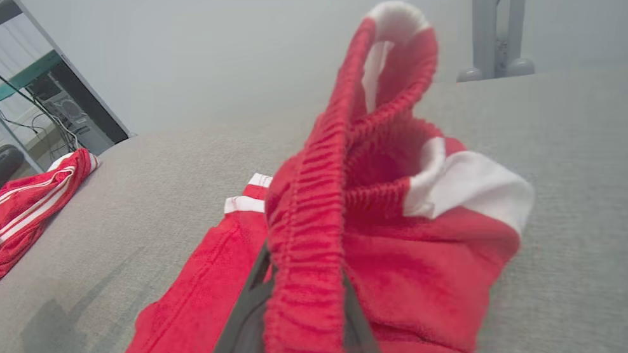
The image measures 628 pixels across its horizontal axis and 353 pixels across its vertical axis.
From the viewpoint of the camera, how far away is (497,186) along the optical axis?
5.11 inches

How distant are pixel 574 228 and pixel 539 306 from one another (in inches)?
2.03

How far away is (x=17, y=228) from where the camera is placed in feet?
1.222

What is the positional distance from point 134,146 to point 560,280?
1.877ft

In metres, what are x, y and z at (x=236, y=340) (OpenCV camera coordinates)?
(-0.016, 0.034, 0.061)

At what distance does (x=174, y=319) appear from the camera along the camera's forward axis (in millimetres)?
186

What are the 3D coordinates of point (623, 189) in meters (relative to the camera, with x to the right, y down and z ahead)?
(0.169, 0.007, 0.176)

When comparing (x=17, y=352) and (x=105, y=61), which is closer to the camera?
(x=17, y=352)

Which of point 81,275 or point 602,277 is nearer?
point 602,277

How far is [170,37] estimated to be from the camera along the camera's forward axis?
71.2cm

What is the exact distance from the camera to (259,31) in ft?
2.115

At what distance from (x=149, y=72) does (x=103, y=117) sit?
101.3 centimetres

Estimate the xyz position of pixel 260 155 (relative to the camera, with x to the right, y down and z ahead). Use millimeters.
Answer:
(-57, -22, 332)

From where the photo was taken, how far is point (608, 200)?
173 millimetres

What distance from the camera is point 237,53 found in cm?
69.2

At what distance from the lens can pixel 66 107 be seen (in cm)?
136.5

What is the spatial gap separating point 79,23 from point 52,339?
80.7 cm

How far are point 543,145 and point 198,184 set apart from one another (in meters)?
0.298

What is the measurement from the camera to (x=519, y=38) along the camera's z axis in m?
0.527

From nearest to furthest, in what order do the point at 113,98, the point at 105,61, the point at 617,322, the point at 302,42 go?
the point at 617,322, the point at 302,42, the point at 105,61, the point at 113,98

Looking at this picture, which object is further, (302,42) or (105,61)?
(105,61)

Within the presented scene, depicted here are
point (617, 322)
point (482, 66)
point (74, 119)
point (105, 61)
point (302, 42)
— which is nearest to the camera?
point (617, 322)

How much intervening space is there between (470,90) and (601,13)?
0.339 metres
